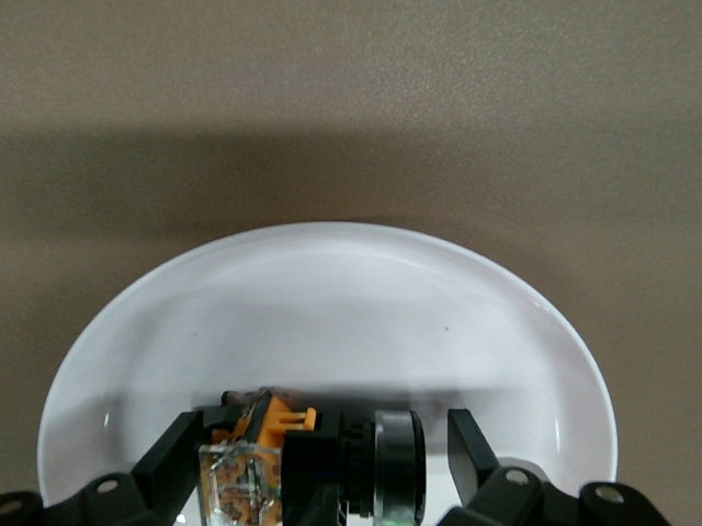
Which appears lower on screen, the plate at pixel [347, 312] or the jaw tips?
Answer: The jaw tips.
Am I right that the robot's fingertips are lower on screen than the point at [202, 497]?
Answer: No.
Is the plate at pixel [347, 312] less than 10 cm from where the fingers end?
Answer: Yes.
